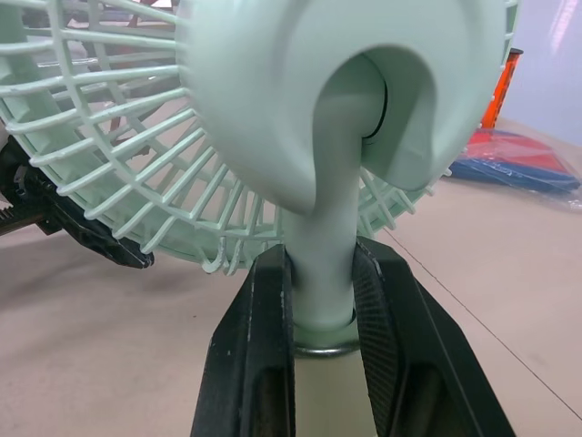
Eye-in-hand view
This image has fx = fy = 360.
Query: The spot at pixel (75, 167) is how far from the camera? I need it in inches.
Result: 3.3 in
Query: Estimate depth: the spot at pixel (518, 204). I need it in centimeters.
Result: 35.4 cm
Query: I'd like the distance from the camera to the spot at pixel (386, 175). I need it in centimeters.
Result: 6.9 cm
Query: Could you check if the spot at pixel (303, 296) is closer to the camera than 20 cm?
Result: yes
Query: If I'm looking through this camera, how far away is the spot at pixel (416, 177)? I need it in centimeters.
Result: 6.4 cm
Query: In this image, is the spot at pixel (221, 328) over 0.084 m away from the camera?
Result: no
